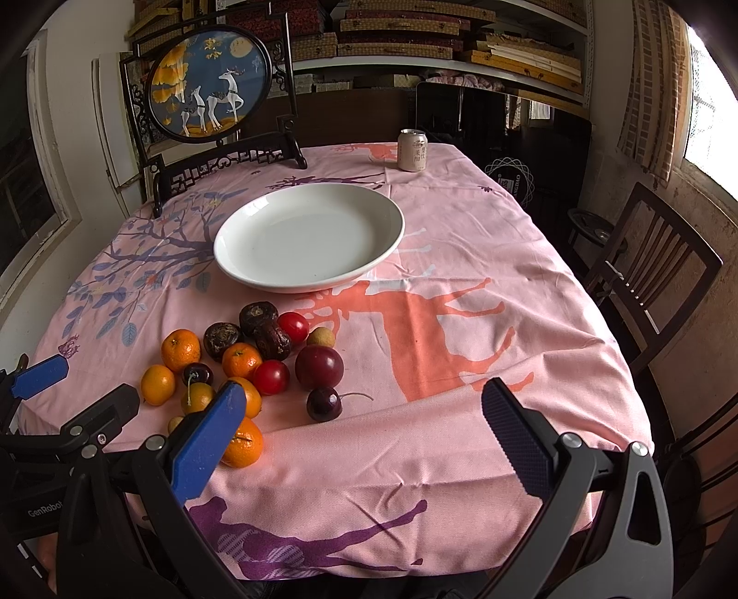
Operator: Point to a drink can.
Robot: (413, 150)
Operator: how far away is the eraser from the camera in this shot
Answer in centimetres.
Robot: I don't see an eraser.
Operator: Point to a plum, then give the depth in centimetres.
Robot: (319, 367), 21.7 cm
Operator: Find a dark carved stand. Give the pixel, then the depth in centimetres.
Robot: (210, 85), 43.3 cm
